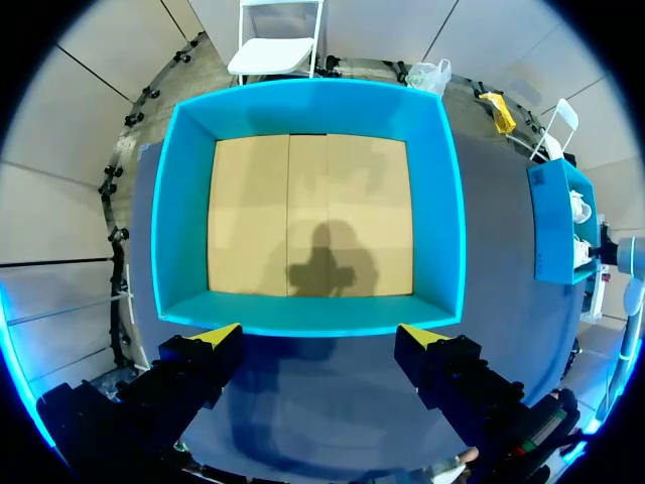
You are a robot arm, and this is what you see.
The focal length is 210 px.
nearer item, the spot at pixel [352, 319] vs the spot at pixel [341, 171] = The spot at pixel [352, 319]
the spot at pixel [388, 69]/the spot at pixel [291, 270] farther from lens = The spot at pixel [388, 69]
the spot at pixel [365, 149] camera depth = 34.0cm
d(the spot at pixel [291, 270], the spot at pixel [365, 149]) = 24.2cm
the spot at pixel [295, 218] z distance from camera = 34.0cm
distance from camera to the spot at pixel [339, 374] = 34.3cm
